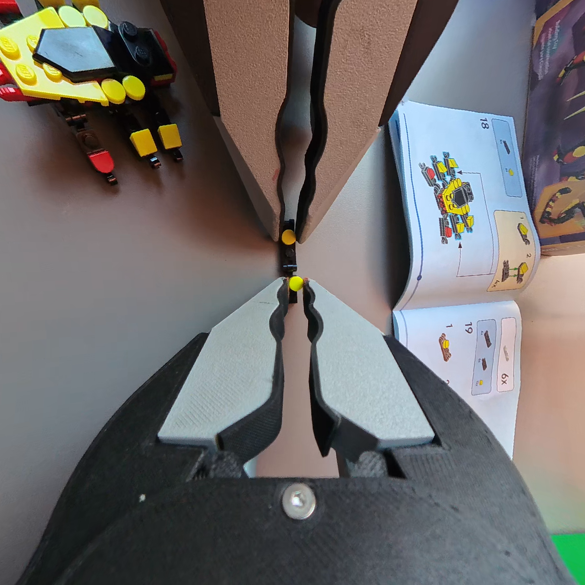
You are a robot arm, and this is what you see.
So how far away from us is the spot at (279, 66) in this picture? 96 mm.
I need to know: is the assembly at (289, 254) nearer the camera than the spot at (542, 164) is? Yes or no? Yes.
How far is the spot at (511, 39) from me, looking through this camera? 199 mm.
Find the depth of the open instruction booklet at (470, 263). 170 mm.
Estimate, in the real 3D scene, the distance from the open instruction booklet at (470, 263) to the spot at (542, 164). 92 mm.
